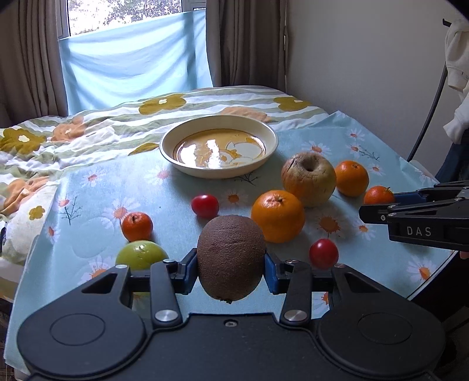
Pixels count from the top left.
Seen from the camera, the brown kiwi at pixel [232, 243] lies at a depth of 0.12 m.
From the flowered quilt at pixel [139, 127] to the cream bowl at pixel [207, 170] it is 0.77 m.
The range from the camera to the flowered quilt at pixel [139, 127] is 0.89 m.
The brown kiwi at pixel [232, 243] measures 0.04 m across.
